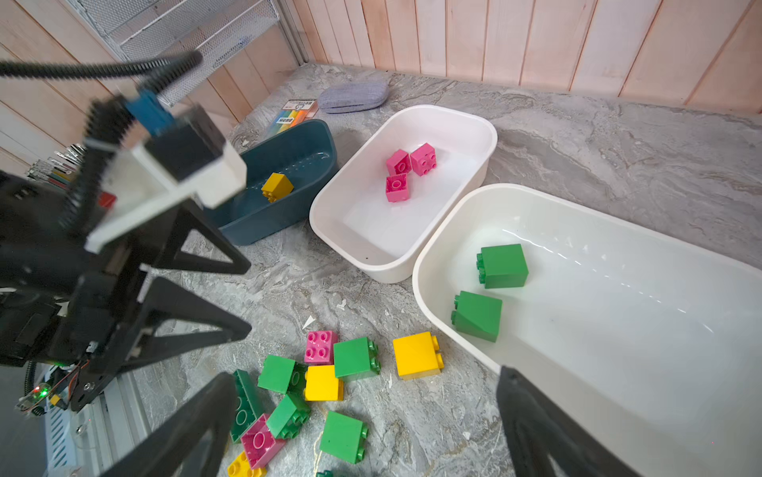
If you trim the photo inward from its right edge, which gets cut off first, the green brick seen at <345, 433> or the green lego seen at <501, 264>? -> The green lego
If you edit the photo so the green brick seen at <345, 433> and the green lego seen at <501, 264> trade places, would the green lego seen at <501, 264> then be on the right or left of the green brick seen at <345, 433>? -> Left
